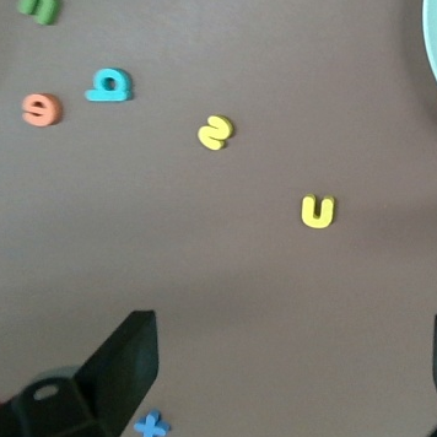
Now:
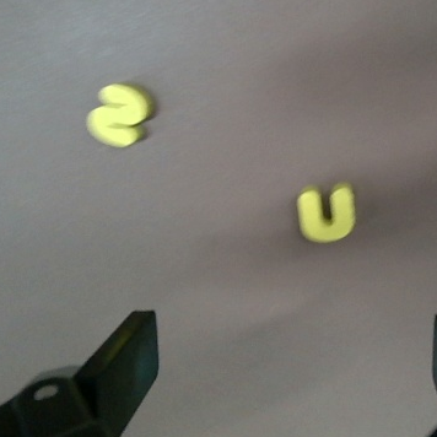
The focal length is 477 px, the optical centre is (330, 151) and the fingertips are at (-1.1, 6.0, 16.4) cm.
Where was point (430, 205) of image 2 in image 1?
[379, 220]
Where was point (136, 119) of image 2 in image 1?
[224, 136]
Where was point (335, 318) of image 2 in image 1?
[310, 274]
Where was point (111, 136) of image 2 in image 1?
[208, 142]
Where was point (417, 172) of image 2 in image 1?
[375, 199]
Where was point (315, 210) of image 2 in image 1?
[311, 208]
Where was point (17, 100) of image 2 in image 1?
[163, 113]
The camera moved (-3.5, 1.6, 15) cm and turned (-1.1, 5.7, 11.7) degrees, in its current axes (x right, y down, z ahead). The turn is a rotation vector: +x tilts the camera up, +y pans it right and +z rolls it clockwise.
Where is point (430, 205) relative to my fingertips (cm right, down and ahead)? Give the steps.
Match in image 1: (379, 220)
Lens distortion: small
Corrected for the turn = (379, 220) rotated by (1.1, -5.7, -11.7) degrees = (344, 204)
Shift in x = 344 - 430 = -86 px
Pixels from centre = 344 - 330 = 14 px
Depth = (focal length * move right - pixels from centre * move ahead) / shift = (477 * (-3.5) - 14 * 15) / (-86) = (-1669.5 - 210) / (-86) = -1879.5 / (-86) = 21.9 cm
Right of the camera = (x - centre x) * depth / focal length = (430 - 330) * 21.9 / 477 = 4.6 cm
Down from the camera = (y - centre y) * depth / focal length = (205 - 151) * 21.9 / 477 = 2.5 cm
Offset = (right, down, depth) - fingertips = (4.6, 2.5, 21.9) - (-1.1, 6.0, 16.4) = (5.7, -3.5, 5.5) cm
Between the fingers? no
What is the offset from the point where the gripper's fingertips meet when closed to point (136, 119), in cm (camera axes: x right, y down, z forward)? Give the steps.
Match in image 1: (224, 136)
Lens distortion: small
Corrected for the turn = (224, 136) rotated by (1.1, -5.7, -11.7) degrees = (171, 154)
Shift in x = 171 - 136 = 35 px
Pixels from centre = 171 - 330 = -159 px
Depth = (focal length * move right - pixels from centre * move ahead) / shift = (477 * (-3.5) - (-159) * 15) / 35 = (-1669.5 - (-2385)) / 35 = 715.5 / 35 = 20.4 cm
Right of the camera = (x - centre x) * depth / focal length = (136 - 330) * 20.4 / 477 = -8.3 cm
Down from the camera = (y - centre y) * depth / focal length = (119 - 151) * 20.4 / 477 = -1.4 cm
Offset = (right, down, depth) - fingertips = (-8.3, -1.4, 20.4) - (-1.1, 6.0, 16.4) = (-7.2, -7.4, 4.0) cm
Between the fingers? no
